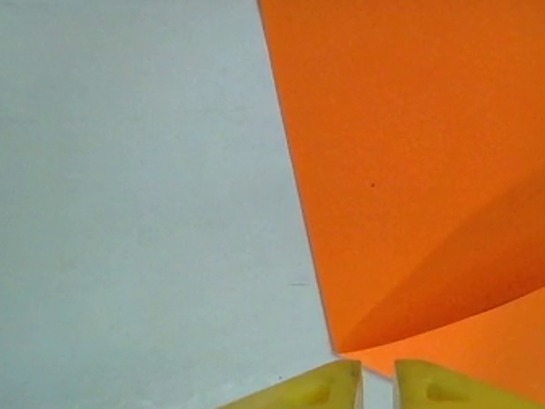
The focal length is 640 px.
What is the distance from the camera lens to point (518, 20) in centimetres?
16.0

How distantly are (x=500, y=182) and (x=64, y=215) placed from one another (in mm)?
108

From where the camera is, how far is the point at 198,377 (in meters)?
0.132

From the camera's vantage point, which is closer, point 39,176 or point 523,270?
point 39,176

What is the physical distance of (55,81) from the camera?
0.112 meters

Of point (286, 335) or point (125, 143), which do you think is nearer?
point (125, 143)

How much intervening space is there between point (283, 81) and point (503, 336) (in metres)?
0.096

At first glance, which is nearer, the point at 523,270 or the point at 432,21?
the point at 432,21

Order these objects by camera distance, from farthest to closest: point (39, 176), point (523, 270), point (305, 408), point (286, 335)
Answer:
point (523, 270) → point (286, 335) → point (39, 176) → point (305, 408)

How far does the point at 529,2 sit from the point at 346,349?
103mm

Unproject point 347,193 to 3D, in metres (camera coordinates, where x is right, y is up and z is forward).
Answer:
(0.017, 0.002, 0.142)

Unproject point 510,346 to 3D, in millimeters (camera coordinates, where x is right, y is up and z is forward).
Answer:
(66, -40, 174)

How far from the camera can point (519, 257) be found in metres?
0.171

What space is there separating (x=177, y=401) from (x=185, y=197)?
0.131 ft

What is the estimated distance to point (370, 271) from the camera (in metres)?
0.148

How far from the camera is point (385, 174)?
14.6 cm

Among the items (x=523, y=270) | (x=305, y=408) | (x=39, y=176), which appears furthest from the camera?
(x=523, y=270)

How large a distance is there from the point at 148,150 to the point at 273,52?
32 millimetres

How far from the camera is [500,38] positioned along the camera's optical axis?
15.8cm

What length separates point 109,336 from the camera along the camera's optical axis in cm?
12.2

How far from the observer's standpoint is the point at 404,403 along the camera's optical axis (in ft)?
0.255

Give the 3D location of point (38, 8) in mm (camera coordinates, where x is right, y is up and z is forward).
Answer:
(-38, 32, 109)

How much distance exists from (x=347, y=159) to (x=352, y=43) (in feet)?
0.085
